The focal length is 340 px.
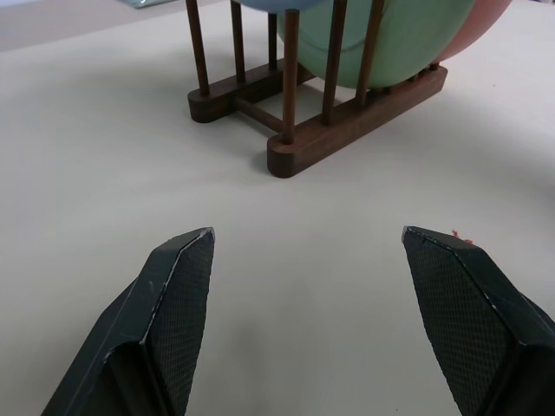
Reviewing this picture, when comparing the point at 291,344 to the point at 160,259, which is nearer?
the point at 160,259

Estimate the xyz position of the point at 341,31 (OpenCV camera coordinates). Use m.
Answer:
(0.038, -0.104, 0.199)

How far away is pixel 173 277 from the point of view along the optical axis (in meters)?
0.069

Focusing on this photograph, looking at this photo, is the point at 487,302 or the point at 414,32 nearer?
the point at 487,302

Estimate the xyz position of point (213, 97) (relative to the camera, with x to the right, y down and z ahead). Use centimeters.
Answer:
(-4.9, -8.9, 27.0)

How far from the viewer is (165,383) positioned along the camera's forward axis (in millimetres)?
63

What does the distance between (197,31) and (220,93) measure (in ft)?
0.163

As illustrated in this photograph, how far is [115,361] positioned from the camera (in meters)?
0.056

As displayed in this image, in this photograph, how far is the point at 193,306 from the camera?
0.265ft

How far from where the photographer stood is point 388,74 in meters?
0.251

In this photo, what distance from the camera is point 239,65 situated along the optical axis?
283 millimetres

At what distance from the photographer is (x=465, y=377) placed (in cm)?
7.1

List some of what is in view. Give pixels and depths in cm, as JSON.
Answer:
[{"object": "green plate", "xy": [381, 42], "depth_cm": 23.0}]

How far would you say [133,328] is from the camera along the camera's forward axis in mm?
59

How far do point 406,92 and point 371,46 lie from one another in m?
0.072

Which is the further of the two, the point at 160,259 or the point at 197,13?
the point at 197,13

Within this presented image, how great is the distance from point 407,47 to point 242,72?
131 millimetres

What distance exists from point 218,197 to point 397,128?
157 mm
